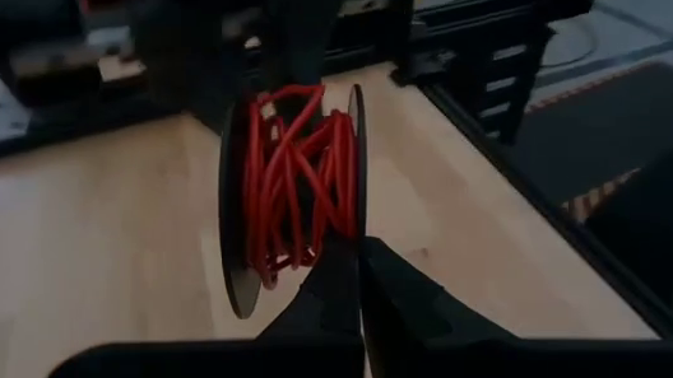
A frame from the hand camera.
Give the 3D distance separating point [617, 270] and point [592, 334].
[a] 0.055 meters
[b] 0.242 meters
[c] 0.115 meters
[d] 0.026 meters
[a] 0.055 meters
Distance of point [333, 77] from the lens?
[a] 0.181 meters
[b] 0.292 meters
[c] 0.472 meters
[c] 0.472 meters
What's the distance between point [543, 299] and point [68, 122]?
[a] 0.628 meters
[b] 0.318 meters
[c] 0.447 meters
[c] 0.447 meters
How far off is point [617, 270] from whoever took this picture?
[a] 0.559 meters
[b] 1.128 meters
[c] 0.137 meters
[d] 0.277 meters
[d] 0.277 meters
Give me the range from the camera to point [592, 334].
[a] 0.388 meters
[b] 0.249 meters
[b] 0.249 meters
